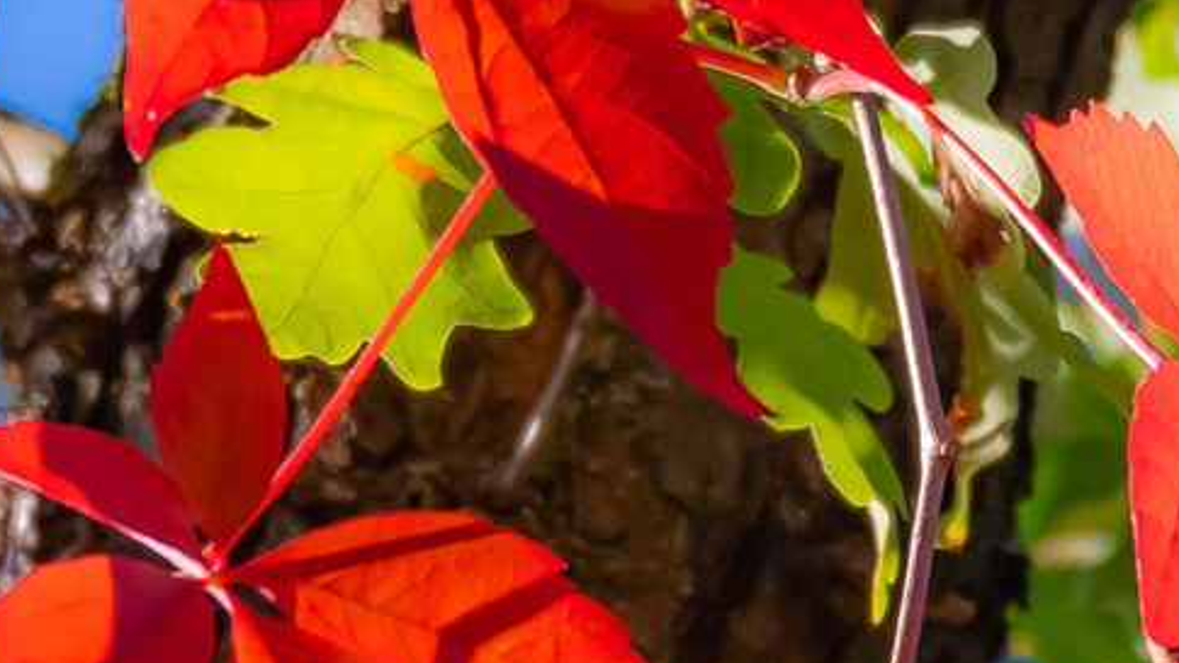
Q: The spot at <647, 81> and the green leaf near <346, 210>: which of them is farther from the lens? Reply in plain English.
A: Between the spot at <647, 81> and the green leaf near <346, 210>, the greater distance from the camera belongs to the green leaf near <346, 210>.
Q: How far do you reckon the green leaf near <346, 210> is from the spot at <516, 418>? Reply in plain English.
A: In the real scene, the green leaf near <346, 210> and the spot at <516, 418> are separated by 77 mm, point to point.
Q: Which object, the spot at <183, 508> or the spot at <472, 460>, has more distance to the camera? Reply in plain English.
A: In this photo, of the spot at <183, 508> and the spot at <472, 460>, the more distant one is the spot at <472, 460>.
